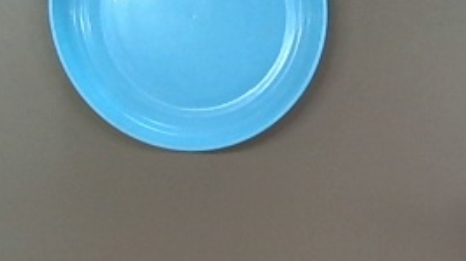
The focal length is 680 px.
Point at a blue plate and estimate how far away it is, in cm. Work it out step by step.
Pixel: (190, 4)
Endpoints: (49, 7), (326, 7)
Size in pixels = 326 - 49 = 277 px
True size ≈ 19.9 cm
Distance = focal length · true size / size in pixels = 680 · 19.9 / 277 = 48.9 cm
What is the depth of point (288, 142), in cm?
53.1
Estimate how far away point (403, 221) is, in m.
0.547
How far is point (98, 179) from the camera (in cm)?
53.4
